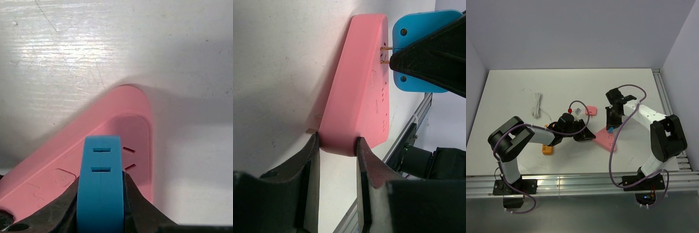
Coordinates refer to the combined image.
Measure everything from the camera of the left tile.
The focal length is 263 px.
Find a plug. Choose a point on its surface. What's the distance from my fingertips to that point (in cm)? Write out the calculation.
Where the fingertips would meet: at (104, 179), depth ≈ 14.9 cm
Plug: at (102, 214), depth ≈ 8.8 cm
Forward = object depth - fingertip depth = 8.8 - 14.9 = -6.1 cm
Right of the fingertips ≈ 0.1 cm
Down from the fingertips ≈ 0.5 cm
Total distance = √(forward² + right² + down²) = √((-6.1)² + 0.1² + 0.5²) = 6.1 cm
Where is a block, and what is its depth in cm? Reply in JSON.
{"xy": [56, 171], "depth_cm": 16.0}
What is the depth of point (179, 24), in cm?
13.1
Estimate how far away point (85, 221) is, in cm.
8.2
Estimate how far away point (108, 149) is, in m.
0.112
